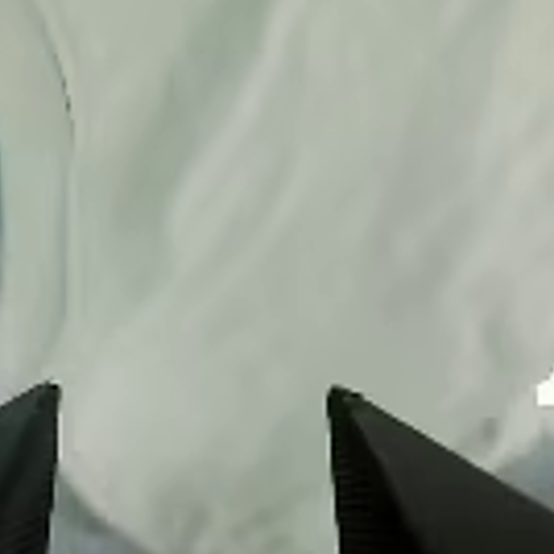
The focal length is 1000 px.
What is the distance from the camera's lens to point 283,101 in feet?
1.105

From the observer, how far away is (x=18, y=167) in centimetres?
29.1

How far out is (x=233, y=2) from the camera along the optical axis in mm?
305

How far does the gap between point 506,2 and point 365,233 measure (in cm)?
10.2

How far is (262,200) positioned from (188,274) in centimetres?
3.8

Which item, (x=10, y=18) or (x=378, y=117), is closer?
(x=10, y=18)

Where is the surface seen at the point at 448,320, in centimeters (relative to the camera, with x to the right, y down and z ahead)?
(8.0, 2.0, 46.9)

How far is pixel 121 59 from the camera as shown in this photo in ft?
0.960

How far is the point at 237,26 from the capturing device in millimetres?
311

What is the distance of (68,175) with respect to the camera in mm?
303

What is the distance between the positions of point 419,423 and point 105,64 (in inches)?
11.17

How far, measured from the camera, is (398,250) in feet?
1.371

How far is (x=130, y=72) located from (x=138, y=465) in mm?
171

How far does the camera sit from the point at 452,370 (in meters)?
0.496

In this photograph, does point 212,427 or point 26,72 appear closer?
point 26,72

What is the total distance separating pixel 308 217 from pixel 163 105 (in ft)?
0.283

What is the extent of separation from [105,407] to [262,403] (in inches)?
3.12

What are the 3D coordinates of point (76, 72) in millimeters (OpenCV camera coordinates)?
(-58, -60, 286)

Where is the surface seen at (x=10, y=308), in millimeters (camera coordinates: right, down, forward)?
(-86, 10, 316)

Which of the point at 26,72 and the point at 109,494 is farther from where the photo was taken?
the point at 109,494

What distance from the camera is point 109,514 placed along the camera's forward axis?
0.405 meters
